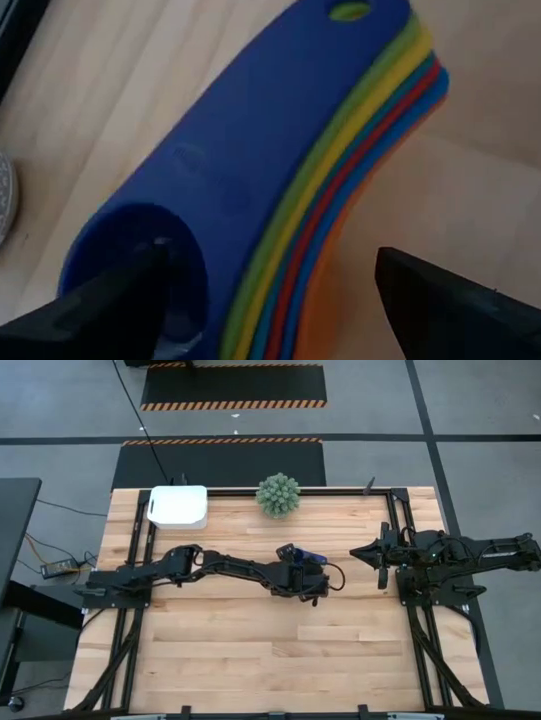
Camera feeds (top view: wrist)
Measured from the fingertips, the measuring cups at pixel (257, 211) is 3 centimetres away.
